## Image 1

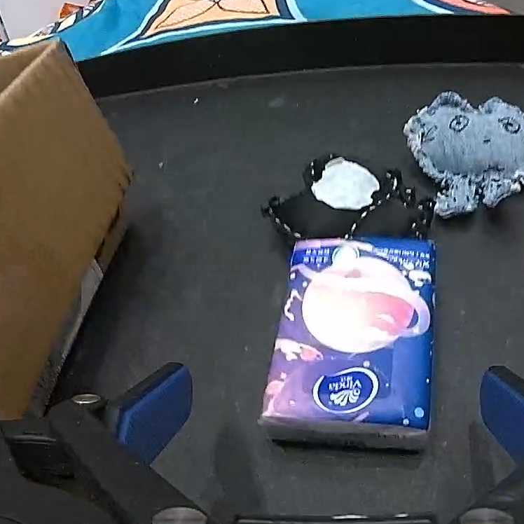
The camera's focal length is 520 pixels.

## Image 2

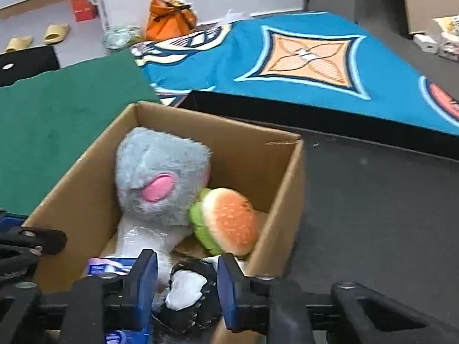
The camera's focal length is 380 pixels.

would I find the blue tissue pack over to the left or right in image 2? left
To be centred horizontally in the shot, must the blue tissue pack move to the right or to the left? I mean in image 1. left
